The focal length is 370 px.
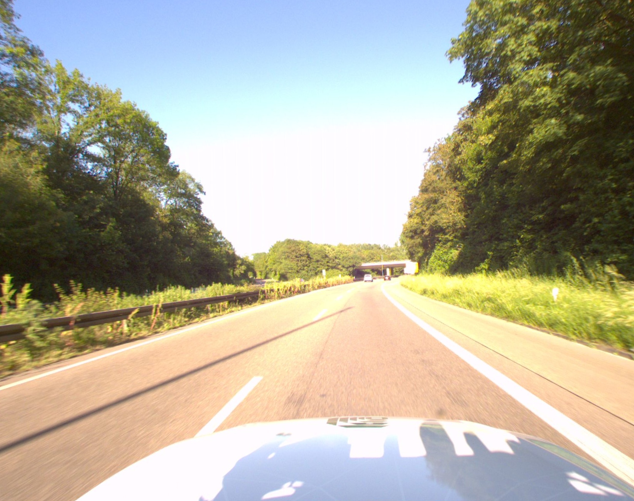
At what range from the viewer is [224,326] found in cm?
1216

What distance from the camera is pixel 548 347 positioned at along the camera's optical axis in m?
7.17

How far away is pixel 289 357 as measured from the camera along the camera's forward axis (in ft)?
23.4

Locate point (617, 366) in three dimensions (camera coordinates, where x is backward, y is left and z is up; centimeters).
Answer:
(-551, -489, -185)

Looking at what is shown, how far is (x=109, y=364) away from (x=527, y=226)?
1929 centimetres

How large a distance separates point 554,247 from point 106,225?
39.6 m

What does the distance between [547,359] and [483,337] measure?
7.67 ft

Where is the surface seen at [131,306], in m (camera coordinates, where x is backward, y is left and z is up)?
(-11.41, 5.33, -1.64)

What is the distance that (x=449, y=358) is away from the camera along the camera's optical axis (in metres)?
6.55

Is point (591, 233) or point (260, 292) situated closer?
point (591, 233)

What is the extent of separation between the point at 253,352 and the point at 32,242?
82.5 ft

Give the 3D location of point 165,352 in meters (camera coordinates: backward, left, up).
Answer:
(-8.11, 3.14, -2.15)

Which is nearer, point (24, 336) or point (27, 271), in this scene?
point (24, 336)

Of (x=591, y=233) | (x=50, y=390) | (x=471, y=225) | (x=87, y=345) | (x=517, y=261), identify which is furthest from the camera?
(x=471, y=225)

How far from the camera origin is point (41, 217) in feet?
88.1

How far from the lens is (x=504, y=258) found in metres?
22.4

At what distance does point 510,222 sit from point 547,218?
11.9 ft

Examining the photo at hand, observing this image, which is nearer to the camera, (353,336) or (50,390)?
(50,390)

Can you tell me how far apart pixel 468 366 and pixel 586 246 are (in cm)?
1288

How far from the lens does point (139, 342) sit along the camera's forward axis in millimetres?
9545

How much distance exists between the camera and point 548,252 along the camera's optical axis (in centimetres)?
1679

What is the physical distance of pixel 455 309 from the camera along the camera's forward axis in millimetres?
15745

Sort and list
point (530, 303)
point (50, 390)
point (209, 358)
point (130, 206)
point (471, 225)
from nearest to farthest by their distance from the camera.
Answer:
point (50, 390), point (209, 358), point (530, 303), point (471, 225), point (130, 206)
